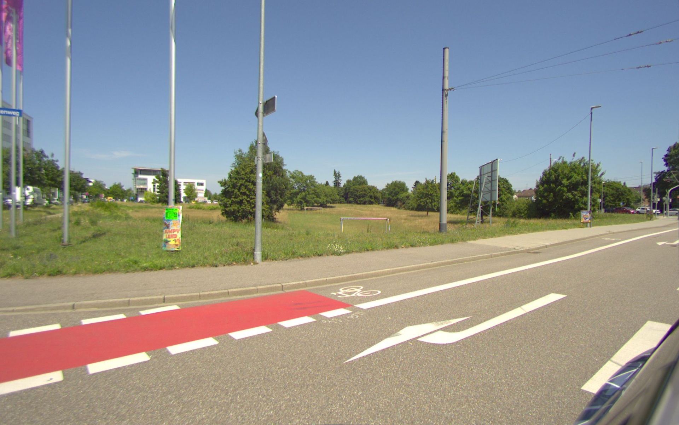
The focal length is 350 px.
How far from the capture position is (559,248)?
45.6ft

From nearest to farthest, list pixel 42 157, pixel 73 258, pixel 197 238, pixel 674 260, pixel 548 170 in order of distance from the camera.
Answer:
pixel 73 258 < pixel 674 260 < pixel 197 238 < pixel 42 157 < pixel 548 170

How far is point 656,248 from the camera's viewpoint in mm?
13501

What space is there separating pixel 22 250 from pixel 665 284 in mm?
15684

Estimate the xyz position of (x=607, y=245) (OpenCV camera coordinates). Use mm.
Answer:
(11354, 1496, 14648)

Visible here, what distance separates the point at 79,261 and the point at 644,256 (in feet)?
54.2

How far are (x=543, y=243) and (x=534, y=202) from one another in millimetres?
62475

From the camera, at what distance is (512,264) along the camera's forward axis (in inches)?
383

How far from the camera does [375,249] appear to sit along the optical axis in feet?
37.9

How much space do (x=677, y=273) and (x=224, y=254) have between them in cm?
1114

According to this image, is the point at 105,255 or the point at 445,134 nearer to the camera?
the point at 105,255

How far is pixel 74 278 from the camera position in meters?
6.95

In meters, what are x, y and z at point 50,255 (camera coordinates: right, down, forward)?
(-7.27, 1.14, 8.97)

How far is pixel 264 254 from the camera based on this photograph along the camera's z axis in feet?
29.9

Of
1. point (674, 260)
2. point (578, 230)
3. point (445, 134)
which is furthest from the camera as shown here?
point (578, 230)

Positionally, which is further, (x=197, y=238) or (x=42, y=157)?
(x=42, y=157)

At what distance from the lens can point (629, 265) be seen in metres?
9.69

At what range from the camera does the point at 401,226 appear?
54240mm

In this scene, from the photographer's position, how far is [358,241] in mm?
14097

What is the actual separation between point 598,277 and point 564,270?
92 cm

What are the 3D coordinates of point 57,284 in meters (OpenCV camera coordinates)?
(-5.17, 1.35, 6.53)

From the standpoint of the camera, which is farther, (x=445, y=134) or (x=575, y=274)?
(x=445, y=134)

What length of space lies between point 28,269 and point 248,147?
50.9 meters
